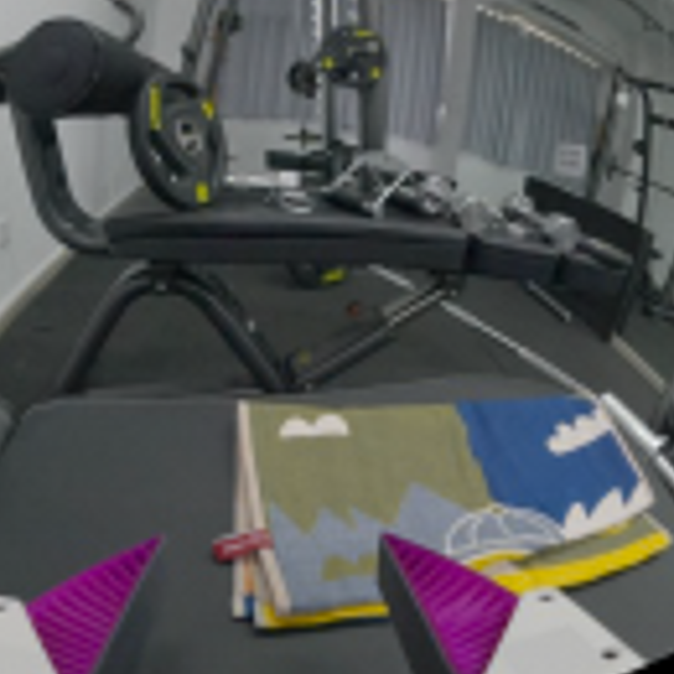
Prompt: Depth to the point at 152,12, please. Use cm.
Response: Approximately 273.6 cm.

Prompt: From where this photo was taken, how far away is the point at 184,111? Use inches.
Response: Approximately 27.2 in.

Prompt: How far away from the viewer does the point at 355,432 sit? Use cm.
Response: Approximately 35.9 cm.

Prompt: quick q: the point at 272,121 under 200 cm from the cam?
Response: No.

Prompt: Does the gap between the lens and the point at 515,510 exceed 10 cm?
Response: Yes.

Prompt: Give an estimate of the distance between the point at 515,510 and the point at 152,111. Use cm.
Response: Approximately 70.3 cm.

